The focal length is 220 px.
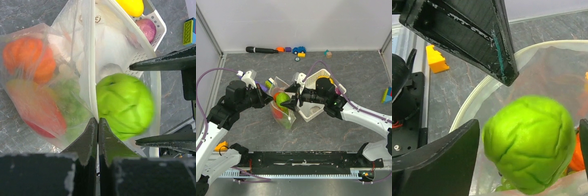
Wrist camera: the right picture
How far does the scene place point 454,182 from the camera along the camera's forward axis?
10.6cm

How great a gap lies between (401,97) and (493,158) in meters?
0.33

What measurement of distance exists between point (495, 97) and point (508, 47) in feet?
0.15

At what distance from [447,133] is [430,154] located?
0.36m

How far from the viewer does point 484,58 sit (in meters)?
0.17

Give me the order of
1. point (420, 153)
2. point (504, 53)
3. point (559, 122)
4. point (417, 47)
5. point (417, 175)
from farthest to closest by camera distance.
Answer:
point (417, 47) > point (504, 53) > point (559, 122) > point (420, 153) > point (417, 175)

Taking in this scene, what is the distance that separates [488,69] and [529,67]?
0.03m

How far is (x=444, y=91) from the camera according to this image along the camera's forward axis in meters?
0.51

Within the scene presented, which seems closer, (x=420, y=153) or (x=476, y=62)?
(x=420, y=153)

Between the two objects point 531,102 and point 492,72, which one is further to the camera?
point 492,72

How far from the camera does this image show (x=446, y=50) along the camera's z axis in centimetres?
16.4

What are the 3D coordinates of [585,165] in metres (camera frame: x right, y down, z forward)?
(0.058, 0.042, 0.124)

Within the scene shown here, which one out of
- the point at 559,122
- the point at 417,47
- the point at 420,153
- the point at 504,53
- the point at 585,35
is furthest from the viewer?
the point at 417,47

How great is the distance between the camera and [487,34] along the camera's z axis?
0.16 m

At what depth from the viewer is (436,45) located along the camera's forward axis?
16.3 centimetres

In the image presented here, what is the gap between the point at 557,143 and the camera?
0.435ft

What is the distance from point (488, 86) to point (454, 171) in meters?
0.09

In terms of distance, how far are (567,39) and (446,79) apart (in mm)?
316

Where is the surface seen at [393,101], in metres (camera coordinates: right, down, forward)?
(-0.157, 0.005, 0.398)

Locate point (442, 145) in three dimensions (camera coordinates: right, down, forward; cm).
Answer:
(-2.0, 2.1, 10.1)

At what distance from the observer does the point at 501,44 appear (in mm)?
158

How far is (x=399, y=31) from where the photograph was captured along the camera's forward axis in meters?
0.66

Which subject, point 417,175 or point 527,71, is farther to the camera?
point 527,71
